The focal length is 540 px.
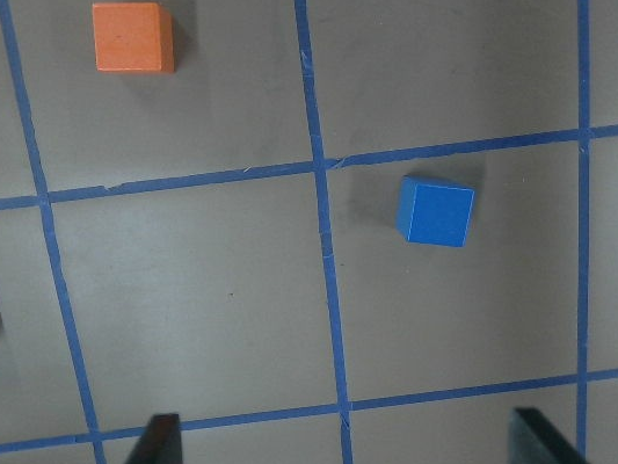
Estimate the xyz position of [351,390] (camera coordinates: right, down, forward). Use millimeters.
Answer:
(42, 156, 534)

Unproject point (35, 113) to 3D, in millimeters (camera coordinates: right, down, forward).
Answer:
(-236, -103, 461)

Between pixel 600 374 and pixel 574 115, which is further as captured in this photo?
pixel 600 374

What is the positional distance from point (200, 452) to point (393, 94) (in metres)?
0.395

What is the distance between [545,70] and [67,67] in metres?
0.412

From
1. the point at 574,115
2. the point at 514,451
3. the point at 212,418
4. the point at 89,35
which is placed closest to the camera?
the point at 514,451

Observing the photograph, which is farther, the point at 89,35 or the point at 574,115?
the point at 574,115

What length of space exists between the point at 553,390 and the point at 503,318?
9.7 centimetres

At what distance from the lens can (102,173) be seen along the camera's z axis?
0.475m

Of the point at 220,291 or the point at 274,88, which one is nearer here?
the point at 274,88

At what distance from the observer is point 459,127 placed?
480 mm

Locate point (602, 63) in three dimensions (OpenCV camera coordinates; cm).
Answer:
(25.7, -14.8, 47.3)

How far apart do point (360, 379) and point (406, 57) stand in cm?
30.5

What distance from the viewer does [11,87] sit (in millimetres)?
456

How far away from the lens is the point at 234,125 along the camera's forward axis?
0.471 m

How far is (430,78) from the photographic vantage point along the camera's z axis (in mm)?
470

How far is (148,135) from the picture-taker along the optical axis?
0.470 metres

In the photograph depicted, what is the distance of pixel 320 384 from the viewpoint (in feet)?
1.742

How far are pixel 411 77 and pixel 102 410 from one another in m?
0.428

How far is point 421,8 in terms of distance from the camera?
45.6cm

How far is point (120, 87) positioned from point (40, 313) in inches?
8.80

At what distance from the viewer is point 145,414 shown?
0.530 meters

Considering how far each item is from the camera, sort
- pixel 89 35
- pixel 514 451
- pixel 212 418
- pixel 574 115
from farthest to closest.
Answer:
1. pixel 212 418
2. pixel 574 115
3. pixel 89 35
4. pixel 514 451
